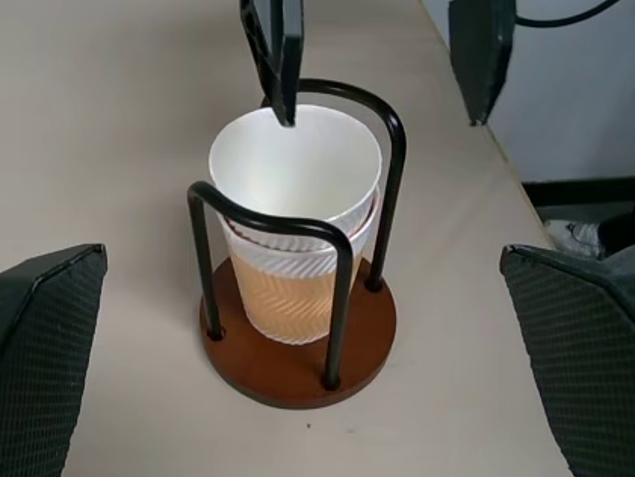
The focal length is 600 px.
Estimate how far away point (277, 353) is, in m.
0.293
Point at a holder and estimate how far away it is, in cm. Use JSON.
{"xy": [262, 367], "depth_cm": 28.8}
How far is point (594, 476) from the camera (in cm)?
7.8
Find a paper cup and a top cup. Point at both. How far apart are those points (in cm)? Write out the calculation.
Paper cup: at (286, 286), depth ≈ 24.6 cm
Top cup: at (316, 168), depth ≈ 27.3 cm
Offset across the image ≈ 5.3 cm
Depth offset = 27.3 − 24.6 = 2.7 cm
Straight-line distance = √(offset across the image² + depth offset²) = √(5.3² + 2.7²) = 5.9 cm
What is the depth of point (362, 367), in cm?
28.4
